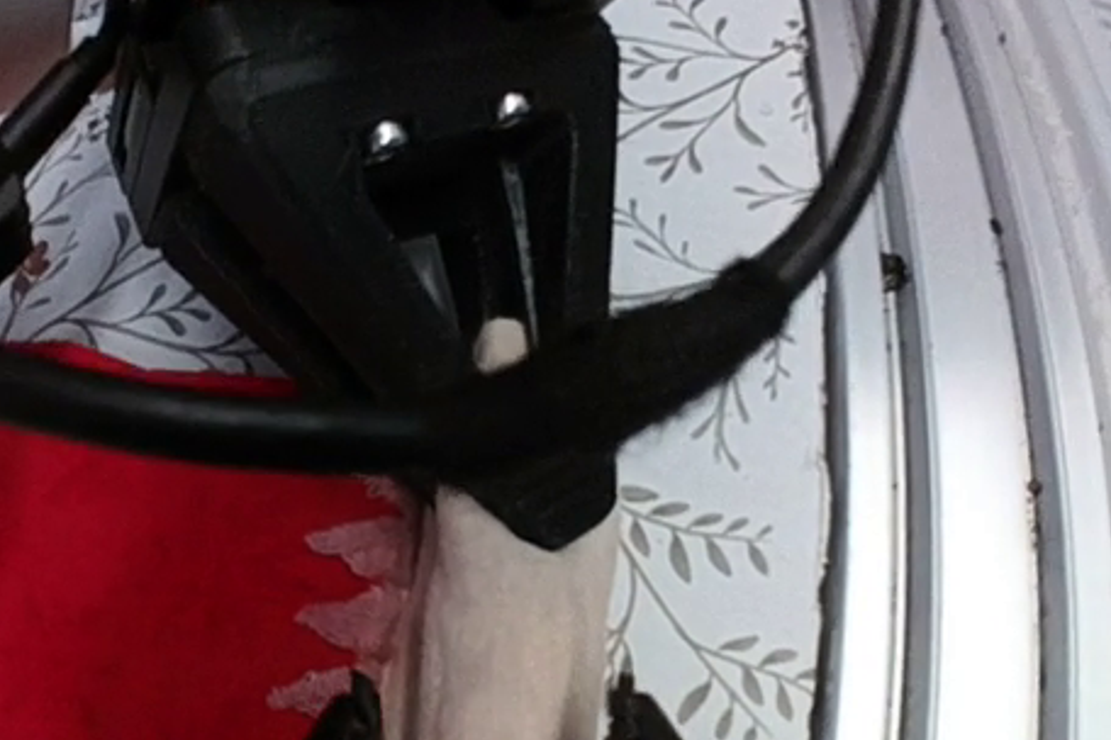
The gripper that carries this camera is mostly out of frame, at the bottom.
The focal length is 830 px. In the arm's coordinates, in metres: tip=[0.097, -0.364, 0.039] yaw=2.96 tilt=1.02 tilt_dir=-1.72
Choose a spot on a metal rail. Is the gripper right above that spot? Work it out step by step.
Metal rail: at (1009, 466)
Going straight down, the gripper lands at: (497, 732)
Error right in the image ≈ 0.099 m
Error up in the image ≈ 0.042 m
Image right, in the arm's axes = (cos(yaw), sin(yaw)) = (cos(2.96), sin(2.96)) = (-0.984, 0.181)
Image up, in the arm's axes = (-sin(yaw), cos(yaw)) = (-0.181, -0.984)
Move = error right * image right + error up * image up = 0.099 * (-0.984, 0.181) + 0.042 * (-0.181, -0.984) = (-0.105, -0.023) m
Goal = tip + move = (0.097, -0.364) + (-0.105, -0.023) = (-0.008, -0.387) m
Distance to move = sqrt((-0.105)^2 + (-0.023)^2) = 0.107 m
Lined up (within 0.02 m)? 0.107 >= 0.02, so no
